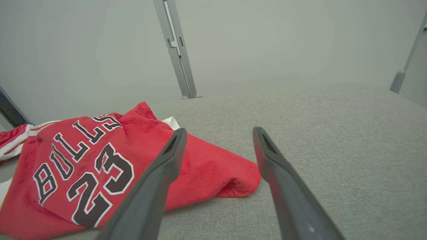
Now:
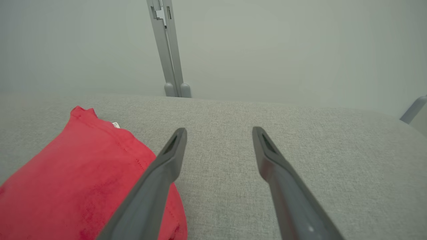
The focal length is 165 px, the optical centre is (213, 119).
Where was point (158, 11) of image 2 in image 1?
[172, 42]
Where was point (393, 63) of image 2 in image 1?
[363, 49]
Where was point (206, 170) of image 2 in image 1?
[232, 125]
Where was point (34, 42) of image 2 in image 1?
[75, 82]
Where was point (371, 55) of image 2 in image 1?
[343, 46]
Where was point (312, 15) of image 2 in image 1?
[288, 26]
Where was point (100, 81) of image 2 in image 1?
[129, 105]
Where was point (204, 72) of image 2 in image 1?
[213, 84]
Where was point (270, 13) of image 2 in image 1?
[257, 30]
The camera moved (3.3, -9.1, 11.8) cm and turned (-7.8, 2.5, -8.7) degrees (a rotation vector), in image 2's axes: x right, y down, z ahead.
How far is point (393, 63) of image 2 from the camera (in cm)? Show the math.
Same point in image 1: (363, 49)
Lens distortion: too large to triangulate
Estimated depth ≈ 50.7 cm
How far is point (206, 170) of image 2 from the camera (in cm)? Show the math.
Same point in image 1: (232, 125)
Lens distortion: small
Without the rotation = (232, 125) rotated by (7.8, -2.5, 8.7) degrees = (225, 105)
Disparity in y = 105 - 170 = -65 px
Pixels from centre = 105 - 119 = -14 px
Depth = (focal length × move down - pixels from centre × move ahead) / disparity = (165 × (-9.1) - (-14) × 11.8) / (-65) = (-1501.5 - (-165.2)) / (-65) = -1336.3 / (-65) = 20.6 cm
